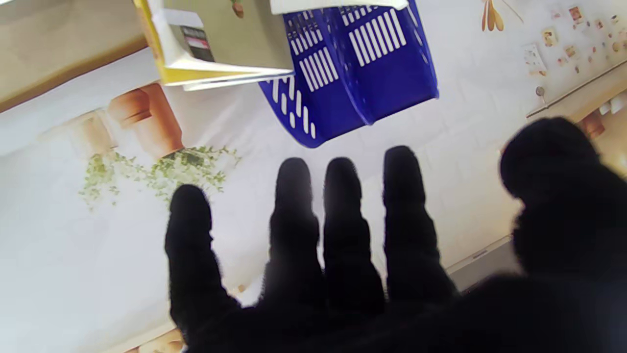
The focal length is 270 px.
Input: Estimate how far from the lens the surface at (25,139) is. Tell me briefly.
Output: That's 0.463 metres.
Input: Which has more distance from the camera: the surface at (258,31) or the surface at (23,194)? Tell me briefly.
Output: I'd go with the surface at (23,194).
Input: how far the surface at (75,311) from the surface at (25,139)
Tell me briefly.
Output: Approximately 0.321 metres.
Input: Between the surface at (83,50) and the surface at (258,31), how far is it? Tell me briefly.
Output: Best guess: 0.431 metres.
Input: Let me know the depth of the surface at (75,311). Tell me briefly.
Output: Looks like 0.480 metres.
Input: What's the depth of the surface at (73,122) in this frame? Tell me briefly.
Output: Depth: 0.474 metres.
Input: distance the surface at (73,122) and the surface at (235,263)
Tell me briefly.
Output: Close to 0.391 metres.
